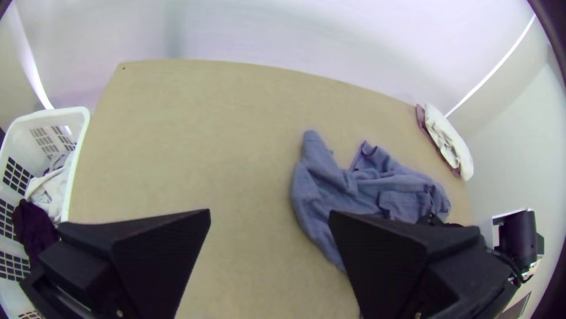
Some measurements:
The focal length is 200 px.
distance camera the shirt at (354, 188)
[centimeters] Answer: That's 32.9 centimeters.
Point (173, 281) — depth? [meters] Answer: About 0.066 meters from the camera.
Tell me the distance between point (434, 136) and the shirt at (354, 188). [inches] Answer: 19.1 inches or so.
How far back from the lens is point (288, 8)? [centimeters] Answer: 38.3 centimeters, roughly.
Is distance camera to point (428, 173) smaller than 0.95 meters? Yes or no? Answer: Yes
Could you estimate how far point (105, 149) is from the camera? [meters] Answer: It's 0.267 meters away.
